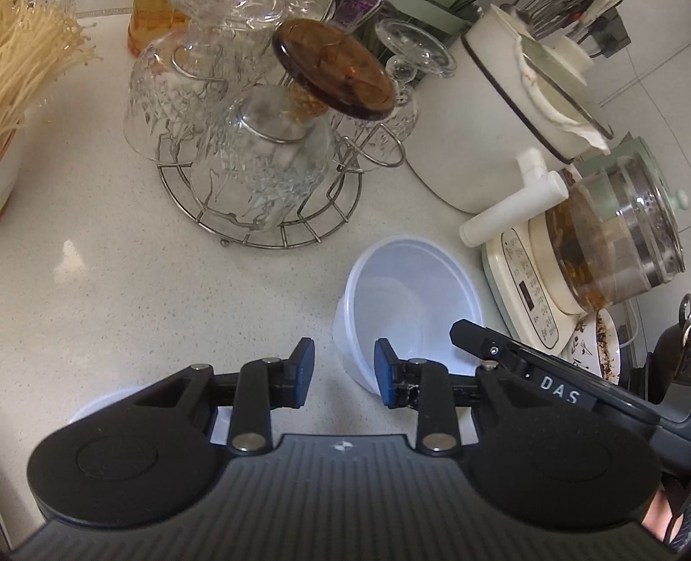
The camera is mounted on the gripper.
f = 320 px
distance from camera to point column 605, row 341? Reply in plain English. Looking through the camera, point column 605, row 341 is about 36.3 centimeters away.
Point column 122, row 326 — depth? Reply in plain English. The camera depth at point column 122, row 326 is 15.4 centimeters.
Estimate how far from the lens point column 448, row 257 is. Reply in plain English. The camera is separated from point column 448, row 257 by 22.9 centimeters.
